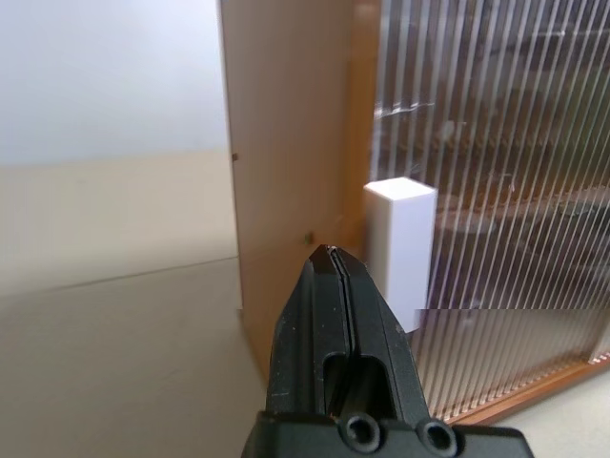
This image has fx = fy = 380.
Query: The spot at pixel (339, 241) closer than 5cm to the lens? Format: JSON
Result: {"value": false}
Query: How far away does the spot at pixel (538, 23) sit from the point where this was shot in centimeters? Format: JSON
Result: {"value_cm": 10.7}
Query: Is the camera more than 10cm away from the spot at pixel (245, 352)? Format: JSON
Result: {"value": true}
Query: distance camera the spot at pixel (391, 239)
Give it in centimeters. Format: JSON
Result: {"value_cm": 10.6}
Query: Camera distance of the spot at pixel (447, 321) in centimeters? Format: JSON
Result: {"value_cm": 14.6}
